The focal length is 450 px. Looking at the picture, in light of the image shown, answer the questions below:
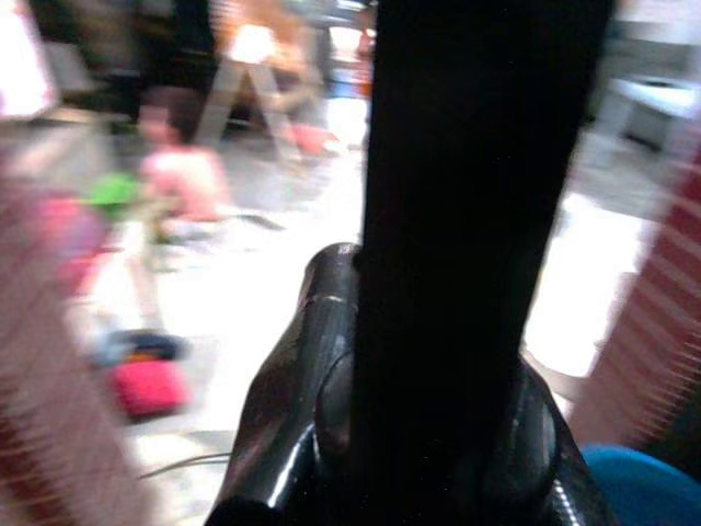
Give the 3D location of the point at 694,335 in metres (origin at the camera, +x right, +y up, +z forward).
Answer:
(0.474, -0.103, 0.604)

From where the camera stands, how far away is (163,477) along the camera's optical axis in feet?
2.84

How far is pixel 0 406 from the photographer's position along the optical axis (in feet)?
1.53

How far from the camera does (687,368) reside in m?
0.62

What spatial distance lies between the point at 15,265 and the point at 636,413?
90.2 cm

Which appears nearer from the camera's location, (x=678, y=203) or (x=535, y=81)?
(x=535, y=81)

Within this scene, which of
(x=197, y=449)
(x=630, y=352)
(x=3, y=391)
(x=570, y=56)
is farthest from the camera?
(x=197, y=449)

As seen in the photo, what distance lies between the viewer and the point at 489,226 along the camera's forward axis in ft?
0.17

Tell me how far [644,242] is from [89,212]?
96.7cm

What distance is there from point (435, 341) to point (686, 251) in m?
0.72

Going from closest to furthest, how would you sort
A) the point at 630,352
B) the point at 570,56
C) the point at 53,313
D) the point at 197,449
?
the point at 570,56 → the point at 53,313 → the point at 630,352 → the point at 197,449

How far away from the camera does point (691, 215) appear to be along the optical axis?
23.72 inches

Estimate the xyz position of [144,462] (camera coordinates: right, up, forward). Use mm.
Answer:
(-418, -405, 883)

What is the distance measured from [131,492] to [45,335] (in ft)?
1.27

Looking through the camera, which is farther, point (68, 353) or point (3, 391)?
point (68, 353)

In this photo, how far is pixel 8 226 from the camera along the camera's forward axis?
0.49m

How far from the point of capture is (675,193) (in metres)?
0.63

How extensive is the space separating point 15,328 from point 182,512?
1.692 ft

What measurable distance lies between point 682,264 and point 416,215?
2.389ft

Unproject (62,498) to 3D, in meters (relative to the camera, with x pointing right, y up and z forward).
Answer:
(-0.375, -0.308, 0.572)

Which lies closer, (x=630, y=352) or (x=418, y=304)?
(x=418, y=304)

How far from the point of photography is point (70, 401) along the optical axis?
1.996ft

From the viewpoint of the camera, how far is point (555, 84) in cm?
4.7
